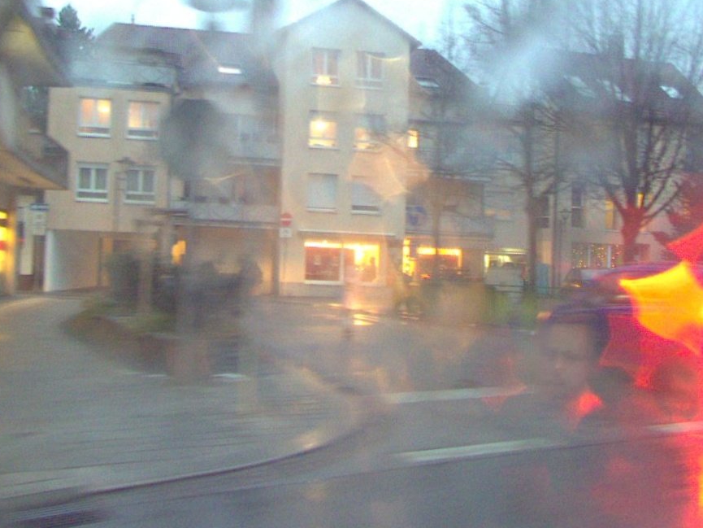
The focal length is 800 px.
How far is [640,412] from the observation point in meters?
8.20

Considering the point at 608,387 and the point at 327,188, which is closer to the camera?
the point at 608,387

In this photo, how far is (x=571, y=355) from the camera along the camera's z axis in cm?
1188

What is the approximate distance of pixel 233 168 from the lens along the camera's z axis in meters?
36.9

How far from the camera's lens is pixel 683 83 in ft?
61.3

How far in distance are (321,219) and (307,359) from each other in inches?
985

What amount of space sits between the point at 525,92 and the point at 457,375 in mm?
10620

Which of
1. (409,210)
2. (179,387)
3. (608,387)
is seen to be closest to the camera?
(179,387)

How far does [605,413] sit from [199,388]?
13.1 feet

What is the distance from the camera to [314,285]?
3572 centimetres

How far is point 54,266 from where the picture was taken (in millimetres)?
33883

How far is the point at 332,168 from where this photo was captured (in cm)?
3601

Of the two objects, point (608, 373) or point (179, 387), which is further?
point (608, 373)

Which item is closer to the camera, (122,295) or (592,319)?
(592,319)

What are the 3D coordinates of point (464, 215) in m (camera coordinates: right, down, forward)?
(5.20, -2.20, 38.70)

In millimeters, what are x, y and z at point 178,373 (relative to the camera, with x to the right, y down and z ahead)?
(-1931, 1172, 8722)

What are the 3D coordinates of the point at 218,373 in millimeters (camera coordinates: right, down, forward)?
(-1575, 1227, 9267)

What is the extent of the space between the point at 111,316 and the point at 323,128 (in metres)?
31.7

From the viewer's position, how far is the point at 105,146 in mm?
33586

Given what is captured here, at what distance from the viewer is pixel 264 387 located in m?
8.36

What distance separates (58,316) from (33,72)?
10.5 m

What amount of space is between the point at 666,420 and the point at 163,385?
4.89m

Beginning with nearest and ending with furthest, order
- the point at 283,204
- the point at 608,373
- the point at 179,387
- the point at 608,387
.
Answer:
the point at 179,387 → the point at 608,387 → the point at 608,373 → the point at 283,204
